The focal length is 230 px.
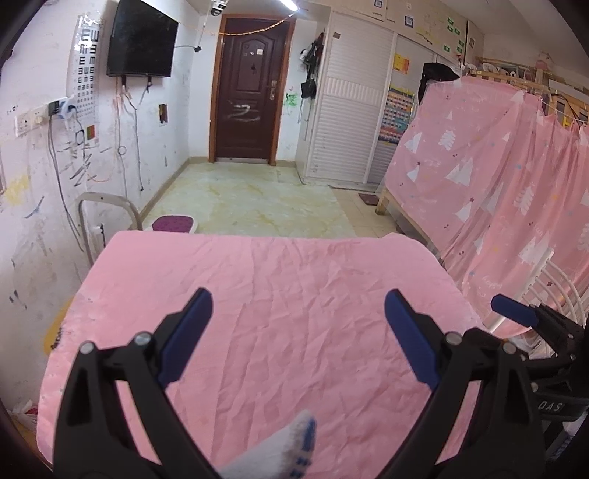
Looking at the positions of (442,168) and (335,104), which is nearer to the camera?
(442,168)

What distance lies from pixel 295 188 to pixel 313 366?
2.296 m

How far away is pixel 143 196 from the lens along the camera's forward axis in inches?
60.04

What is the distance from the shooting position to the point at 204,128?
8.276ft

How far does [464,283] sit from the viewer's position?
42.26 inches

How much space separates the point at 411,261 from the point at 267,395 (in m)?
0.309

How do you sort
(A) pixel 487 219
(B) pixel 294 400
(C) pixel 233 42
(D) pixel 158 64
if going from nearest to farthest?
(B) pixel 294 400, (A) pixel 487 219, (D) pixel 158 64, (C) pixel 233 42

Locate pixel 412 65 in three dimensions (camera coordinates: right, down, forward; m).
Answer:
(1.346, -1.950, 1.856)

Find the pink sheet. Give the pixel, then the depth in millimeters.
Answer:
(295, 295), 274 millimeters

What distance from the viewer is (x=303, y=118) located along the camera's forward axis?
2457 mm

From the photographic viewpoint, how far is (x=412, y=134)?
1.691 m

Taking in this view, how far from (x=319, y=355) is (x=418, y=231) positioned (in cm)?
167.5

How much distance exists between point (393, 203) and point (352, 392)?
77.44 inches

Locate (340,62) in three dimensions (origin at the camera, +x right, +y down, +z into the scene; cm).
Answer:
(42.9, -171.6, 178.1)

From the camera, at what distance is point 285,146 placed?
287.4 centimetres

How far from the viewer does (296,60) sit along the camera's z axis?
2182 millimetres

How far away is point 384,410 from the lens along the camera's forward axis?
155 millimetres

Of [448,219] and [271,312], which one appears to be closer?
[271,312]
